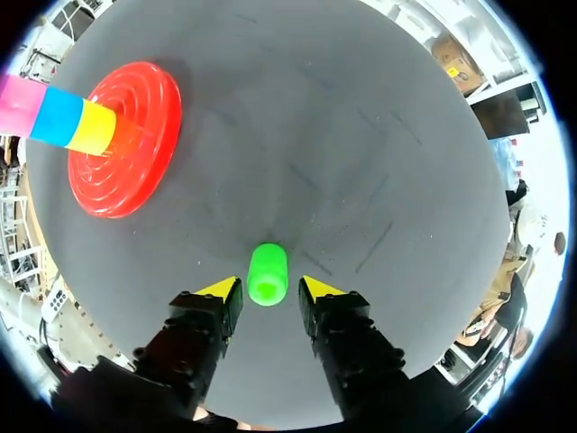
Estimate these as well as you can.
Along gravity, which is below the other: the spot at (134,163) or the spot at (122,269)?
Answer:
The spot at (122,269) is lower.
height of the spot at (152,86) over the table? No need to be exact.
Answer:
Its height is 2 cm.
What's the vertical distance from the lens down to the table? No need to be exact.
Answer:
It's 15 cm up.
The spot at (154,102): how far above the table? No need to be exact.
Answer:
It's 2 cm up.
